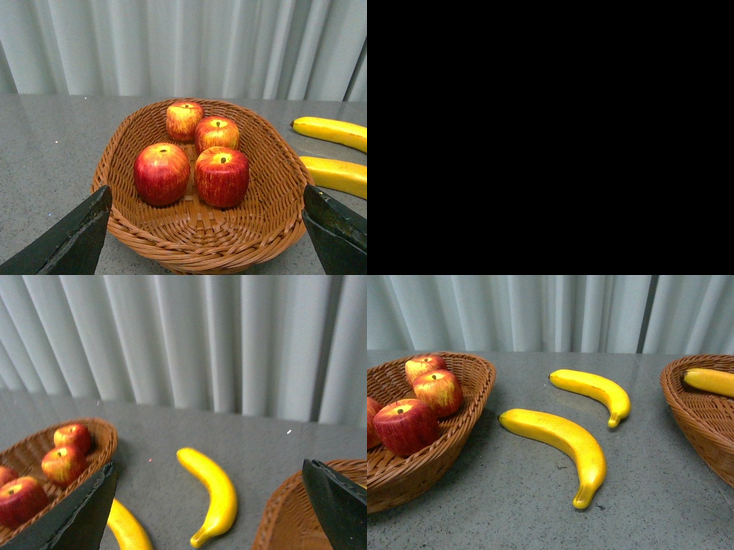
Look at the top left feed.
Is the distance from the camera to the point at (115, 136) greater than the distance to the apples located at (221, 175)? Yes
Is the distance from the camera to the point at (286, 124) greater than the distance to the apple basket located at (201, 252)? Yes
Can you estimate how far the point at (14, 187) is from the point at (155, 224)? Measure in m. About 0.223 meters
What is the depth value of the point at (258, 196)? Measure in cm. About 29.4 centimeters
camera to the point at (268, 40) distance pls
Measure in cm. About 61.5 centimeters
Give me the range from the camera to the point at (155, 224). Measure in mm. About 252 millimeters
